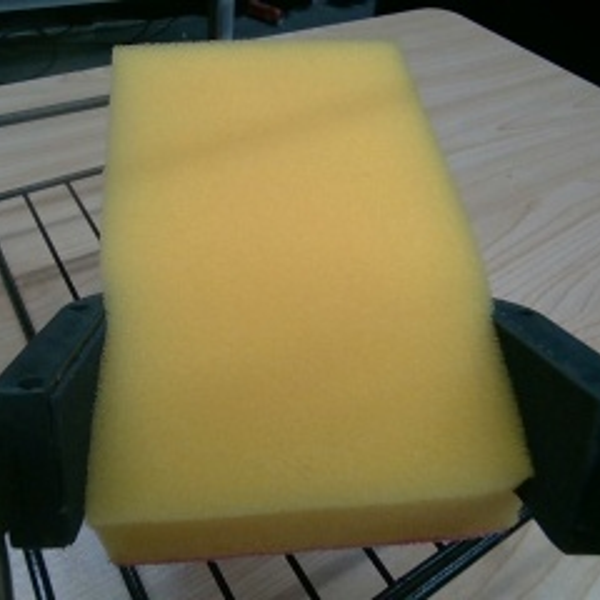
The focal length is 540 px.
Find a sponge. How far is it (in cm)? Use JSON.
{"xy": [308, 418], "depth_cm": 8.1}
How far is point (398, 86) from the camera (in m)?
0.132
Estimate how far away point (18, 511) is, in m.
0.070
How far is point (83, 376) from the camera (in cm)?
7.8
